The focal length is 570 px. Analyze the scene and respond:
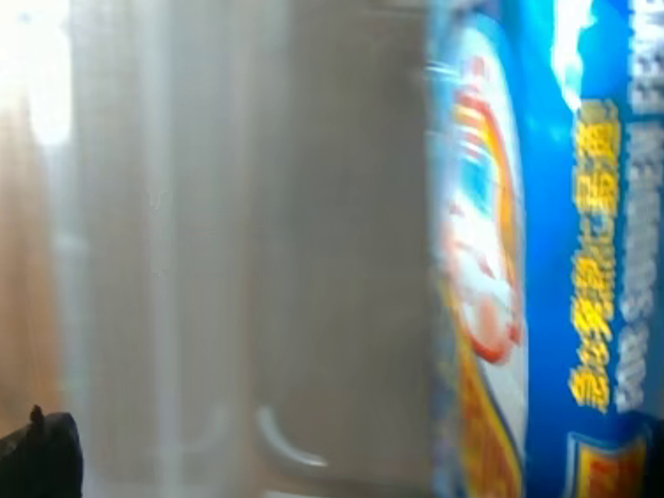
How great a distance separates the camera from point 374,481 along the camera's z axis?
215 millimetres

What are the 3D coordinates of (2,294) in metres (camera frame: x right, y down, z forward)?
(-0.115, 0.016, 0.205)

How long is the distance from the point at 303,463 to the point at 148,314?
80 mm

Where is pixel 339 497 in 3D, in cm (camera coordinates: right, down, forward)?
(0.3, 9.5, 21.8)

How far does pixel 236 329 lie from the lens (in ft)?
0.661

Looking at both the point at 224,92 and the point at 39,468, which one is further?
the point at 224,92

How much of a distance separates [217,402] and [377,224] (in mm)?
89

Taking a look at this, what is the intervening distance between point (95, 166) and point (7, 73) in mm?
38

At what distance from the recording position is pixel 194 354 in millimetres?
205

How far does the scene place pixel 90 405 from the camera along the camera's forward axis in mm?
215

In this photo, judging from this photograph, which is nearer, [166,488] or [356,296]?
[356,296]

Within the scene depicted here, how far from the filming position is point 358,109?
7.00 inches

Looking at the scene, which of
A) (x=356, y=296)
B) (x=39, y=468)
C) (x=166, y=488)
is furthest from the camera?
(x=166, y=488)

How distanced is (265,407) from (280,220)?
7.0 cm

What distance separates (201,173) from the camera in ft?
0.614

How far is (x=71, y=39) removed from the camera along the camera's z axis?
0.179 m

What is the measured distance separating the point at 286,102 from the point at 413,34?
0.143ft

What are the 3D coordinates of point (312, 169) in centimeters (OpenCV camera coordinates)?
(-0.6, -2.5, 18.4)

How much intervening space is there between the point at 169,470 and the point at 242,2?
0.169 meters

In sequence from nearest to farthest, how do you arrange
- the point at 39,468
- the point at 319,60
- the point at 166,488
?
the point at 39,468 → the point at 319,60 → the point at 166,488

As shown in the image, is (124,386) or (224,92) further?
(124,386)

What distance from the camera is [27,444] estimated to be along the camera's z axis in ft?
0.274

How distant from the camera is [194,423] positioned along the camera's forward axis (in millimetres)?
213
